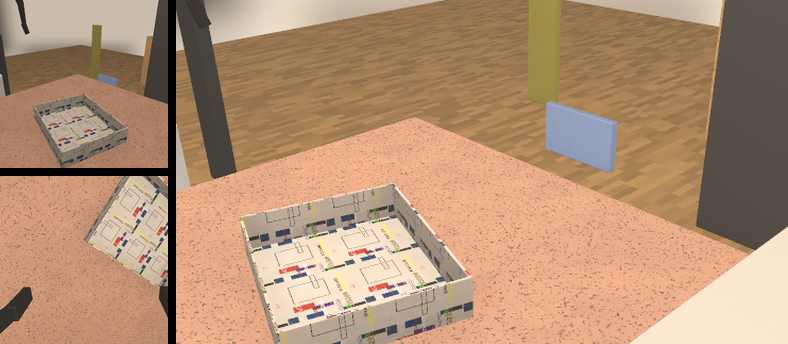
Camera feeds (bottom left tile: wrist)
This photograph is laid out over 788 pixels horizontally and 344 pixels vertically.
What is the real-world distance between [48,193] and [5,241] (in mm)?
120

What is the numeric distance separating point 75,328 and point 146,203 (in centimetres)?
32.6

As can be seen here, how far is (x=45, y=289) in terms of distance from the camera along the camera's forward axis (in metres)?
0.39

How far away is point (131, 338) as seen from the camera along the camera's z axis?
0.47 meters

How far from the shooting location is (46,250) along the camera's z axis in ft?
1.22

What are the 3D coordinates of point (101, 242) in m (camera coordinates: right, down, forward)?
(0.037, -0.038, 0.387)

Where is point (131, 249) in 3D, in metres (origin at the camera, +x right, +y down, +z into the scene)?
(0.107, -0.023, 0.405)

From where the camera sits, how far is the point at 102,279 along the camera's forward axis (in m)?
0.41

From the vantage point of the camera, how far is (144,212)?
0.39 m

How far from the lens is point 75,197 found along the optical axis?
358 mm

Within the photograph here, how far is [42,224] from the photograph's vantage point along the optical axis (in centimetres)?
35.8

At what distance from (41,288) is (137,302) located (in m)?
0.23

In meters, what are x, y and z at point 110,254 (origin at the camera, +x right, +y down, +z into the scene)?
(0.059, -0.013, 0.398)

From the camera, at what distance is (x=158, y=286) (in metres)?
0.44

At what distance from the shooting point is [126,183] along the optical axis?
0.33 m

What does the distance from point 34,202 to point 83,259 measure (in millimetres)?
146
